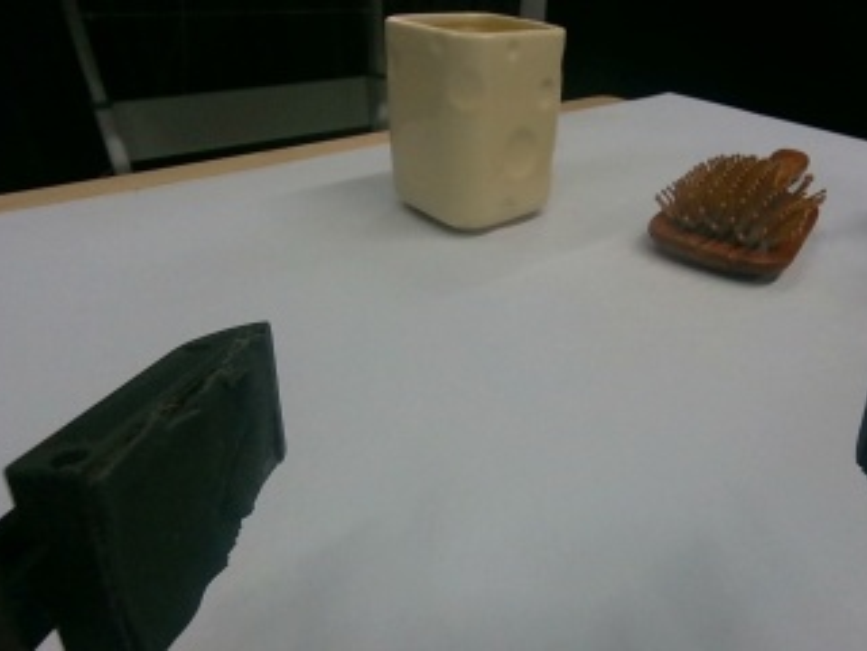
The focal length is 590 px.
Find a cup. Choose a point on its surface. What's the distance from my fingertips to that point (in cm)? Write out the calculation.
Where the fingertips would meet: at (564, 365), depth ≈ 11.4 cm
Cup: at (472, 61), depth ≈ 30.0 cm
Forward = object depth − fingertip depth = 30.0 − 11.4 = 18.6 cm
Right of the fingertips ≈ -3.1 cm
Down from the fingertips ≈ -14.3 cm
Distance = √(forward² + right² + down²) = √(18.6² + (-3.1)² + (-14.3)²) = 23.7 cm
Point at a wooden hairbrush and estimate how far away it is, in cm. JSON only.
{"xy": [732, 223], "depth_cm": 33.1}
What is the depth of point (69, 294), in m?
0.281
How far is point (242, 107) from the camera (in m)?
1.622
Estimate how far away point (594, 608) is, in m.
0.162
